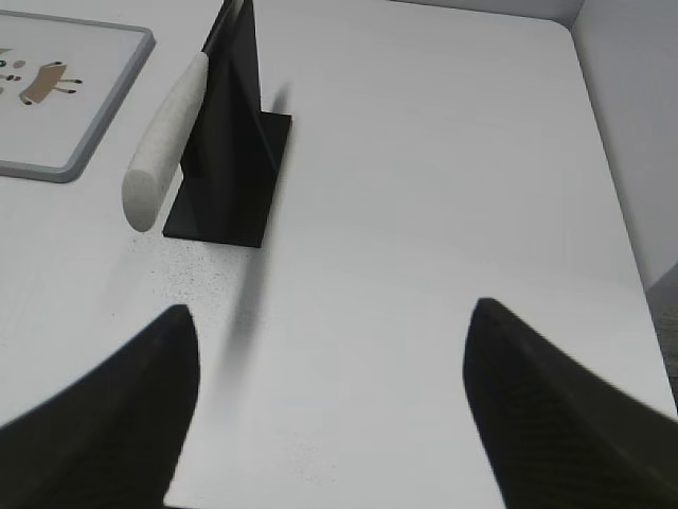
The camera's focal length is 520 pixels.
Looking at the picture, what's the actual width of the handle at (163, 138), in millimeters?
Approx. 22 mm.
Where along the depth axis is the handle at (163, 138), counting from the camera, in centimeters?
Approx. 27.4 cm.
